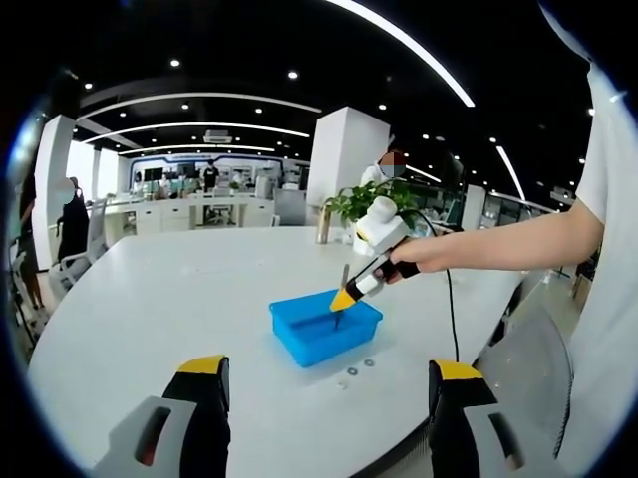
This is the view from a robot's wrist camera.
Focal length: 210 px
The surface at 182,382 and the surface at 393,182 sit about 87.8cm from each other.
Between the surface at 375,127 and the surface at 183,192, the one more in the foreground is the surface at 375,127.
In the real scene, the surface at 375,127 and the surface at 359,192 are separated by 296.7cm, point to point.
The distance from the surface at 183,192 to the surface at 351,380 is 559.6cm.
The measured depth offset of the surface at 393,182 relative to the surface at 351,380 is 52.1cm.
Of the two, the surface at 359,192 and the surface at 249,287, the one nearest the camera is the surface at 249,287.
